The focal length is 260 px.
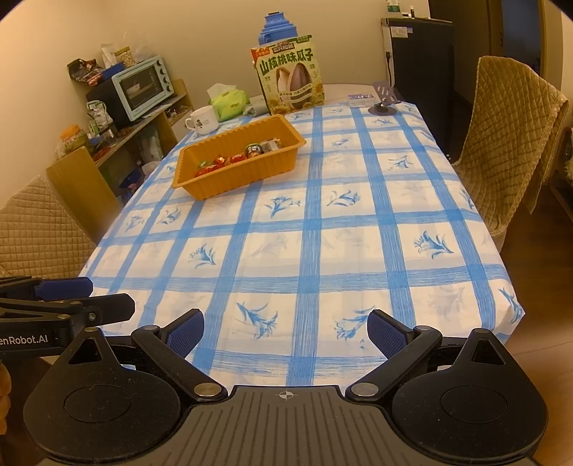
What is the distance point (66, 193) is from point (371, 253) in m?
1.386

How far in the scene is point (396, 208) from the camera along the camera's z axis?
407 mm

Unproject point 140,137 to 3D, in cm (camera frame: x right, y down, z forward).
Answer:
(-87.7, -66.5, 134.6)

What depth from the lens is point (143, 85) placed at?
1172mm

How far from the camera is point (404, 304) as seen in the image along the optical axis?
0.972 ft

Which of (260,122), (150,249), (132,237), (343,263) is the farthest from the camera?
(260,122)

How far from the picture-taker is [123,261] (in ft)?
1.533

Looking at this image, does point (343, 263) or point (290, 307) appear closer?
point (290, 307)

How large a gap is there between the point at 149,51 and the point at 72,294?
67.78 inches

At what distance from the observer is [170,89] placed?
1351 mm

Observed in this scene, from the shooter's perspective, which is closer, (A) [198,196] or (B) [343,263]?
(B) [343,263]

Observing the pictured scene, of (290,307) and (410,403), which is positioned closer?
(410,403)

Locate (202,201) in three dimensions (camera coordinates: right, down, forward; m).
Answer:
(-0.173, -0.096, 0.535)

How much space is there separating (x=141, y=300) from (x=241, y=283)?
0.179 metres

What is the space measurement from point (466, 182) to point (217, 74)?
1459 mm

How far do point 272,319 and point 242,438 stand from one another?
0.286m

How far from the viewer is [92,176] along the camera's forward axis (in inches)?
35.27

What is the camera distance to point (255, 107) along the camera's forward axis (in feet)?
2.654

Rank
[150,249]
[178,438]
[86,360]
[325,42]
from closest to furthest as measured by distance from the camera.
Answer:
1. [178,438]
2. [86,360]
3. [150,249]
4. [325,42]

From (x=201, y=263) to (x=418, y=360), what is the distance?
15.33 inches

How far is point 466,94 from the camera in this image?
2.124 metres

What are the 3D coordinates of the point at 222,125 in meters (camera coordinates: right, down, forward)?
(-0.223, -0.428, 0.856)

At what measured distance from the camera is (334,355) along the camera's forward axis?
0.904 ft
